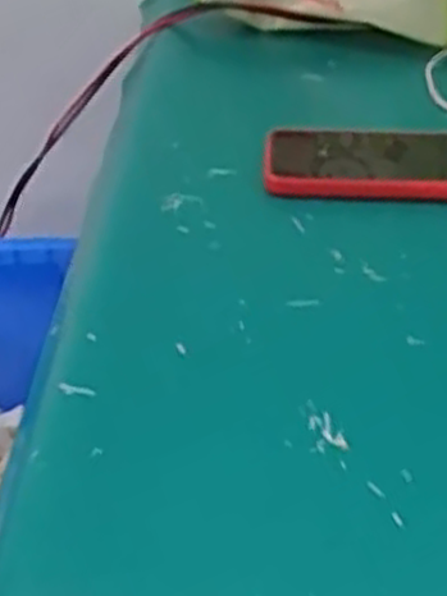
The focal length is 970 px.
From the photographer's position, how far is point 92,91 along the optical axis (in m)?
0.906

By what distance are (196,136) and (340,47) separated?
205mm

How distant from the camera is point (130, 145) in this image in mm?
690

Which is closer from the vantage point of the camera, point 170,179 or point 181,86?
point 170,179

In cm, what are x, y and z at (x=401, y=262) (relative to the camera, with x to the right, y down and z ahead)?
(9.7, -1.9, 52.4)

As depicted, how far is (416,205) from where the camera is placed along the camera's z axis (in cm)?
57.7

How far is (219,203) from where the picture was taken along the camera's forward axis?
1.902ft

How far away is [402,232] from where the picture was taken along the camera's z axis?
0.553m

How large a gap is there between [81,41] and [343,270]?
2.086ft

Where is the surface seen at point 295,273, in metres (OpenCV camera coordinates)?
(0.038, -0.013, 0.512)

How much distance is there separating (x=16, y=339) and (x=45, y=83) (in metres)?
0.304

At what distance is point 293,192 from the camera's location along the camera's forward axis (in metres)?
0.582

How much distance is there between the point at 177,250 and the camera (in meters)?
0.530

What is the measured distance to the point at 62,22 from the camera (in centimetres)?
99.6

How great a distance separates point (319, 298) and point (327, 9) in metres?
0.398

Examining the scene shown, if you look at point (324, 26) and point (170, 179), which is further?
point (324, 26)

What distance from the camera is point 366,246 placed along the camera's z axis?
1.768 feet

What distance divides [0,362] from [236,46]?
1.306 ft

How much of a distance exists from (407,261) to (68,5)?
0.576 metres

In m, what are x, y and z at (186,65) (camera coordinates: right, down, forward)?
(-0.031, -0.195, 0.818)
